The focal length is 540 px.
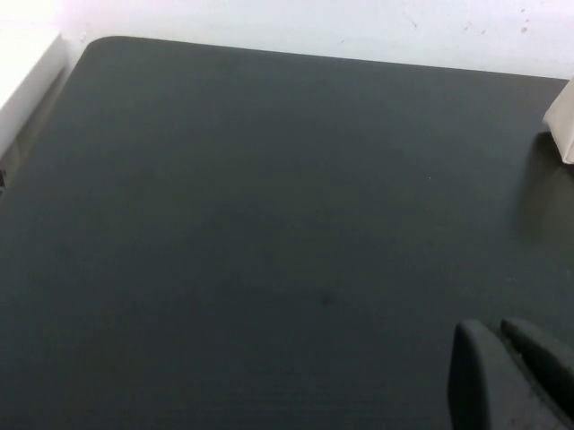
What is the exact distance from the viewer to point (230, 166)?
0.407 m

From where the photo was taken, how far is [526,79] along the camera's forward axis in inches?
22.95

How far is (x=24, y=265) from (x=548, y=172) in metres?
0.393

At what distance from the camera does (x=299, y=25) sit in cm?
58.4

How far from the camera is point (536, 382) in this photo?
0.085 m

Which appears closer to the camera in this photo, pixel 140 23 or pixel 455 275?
pixel 455 275

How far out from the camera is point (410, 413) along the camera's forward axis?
266 millimetres

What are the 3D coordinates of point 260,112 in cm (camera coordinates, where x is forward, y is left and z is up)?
(47.4, 2.0, 9.6)

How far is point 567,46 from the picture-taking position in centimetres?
60.7

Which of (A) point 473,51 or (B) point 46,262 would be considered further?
(A) point 473,51

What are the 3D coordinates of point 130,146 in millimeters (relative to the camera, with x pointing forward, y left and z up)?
(414, 116, 58)

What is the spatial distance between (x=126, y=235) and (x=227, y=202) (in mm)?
72

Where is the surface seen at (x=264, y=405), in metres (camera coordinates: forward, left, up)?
(0.261, 0.009, -0.088)

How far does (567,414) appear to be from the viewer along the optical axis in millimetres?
81

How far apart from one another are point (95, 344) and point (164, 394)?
0.047 metres

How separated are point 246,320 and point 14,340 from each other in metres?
0.117

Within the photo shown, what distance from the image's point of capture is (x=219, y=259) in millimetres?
332

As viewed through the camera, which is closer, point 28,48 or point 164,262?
point 164,262

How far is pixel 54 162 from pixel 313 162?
0.623 feet

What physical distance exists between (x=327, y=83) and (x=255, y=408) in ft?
1.168

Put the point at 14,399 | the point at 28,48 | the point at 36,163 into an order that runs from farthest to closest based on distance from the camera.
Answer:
the point at 28,48 → the point at 36,163 → the point at 14,399

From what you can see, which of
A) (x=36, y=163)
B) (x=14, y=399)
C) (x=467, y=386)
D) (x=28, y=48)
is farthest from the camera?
(x=28, y=48)

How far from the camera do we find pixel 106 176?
0.383 metres
